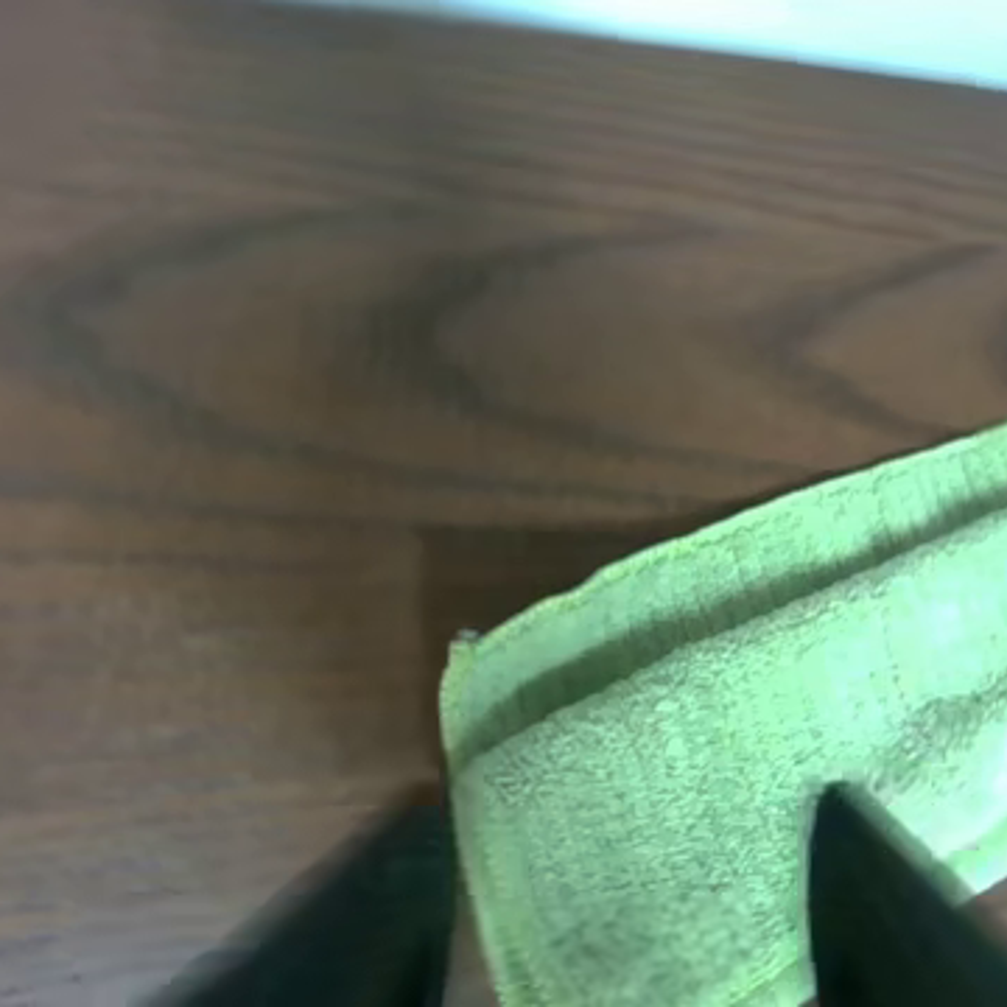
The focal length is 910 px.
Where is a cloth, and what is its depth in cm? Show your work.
Pixel: (1000, 619)
Endpoints: (809, 486), (966, 884)
Apparent size = √((966 - 809)² + (884 - 486)²) = 428 px
Actual size ≈ 12.4 cm
Distance from the camera = focal length × actual size / apparent size = 910 × 12.4 / 428 = 26.4 cm
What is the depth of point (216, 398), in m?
0.226
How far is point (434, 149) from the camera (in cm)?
26.0
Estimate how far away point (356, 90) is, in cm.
25.6
